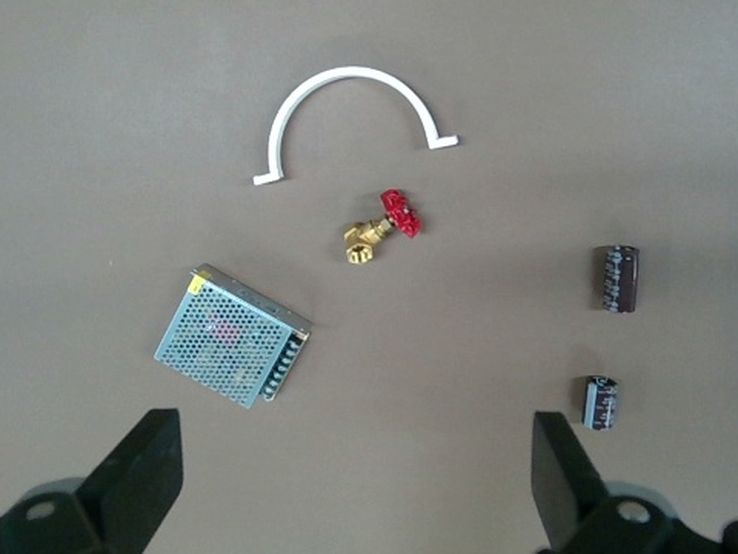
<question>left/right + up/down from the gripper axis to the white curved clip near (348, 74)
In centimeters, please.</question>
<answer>3.4 cm to the left; 16.3 cm up.</answer>
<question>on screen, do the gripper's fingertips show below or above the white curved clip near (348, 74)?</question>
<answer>Below.</answer>
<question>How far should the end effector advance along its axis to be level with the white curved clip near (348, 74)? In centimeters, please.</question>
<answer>41.6 cm.</answer>
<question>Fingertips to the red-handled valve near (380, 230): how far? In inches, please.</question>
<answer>16.1 in.</answer>
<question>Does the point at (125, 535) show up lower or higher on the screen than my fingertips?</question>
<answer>Lower.</answer>
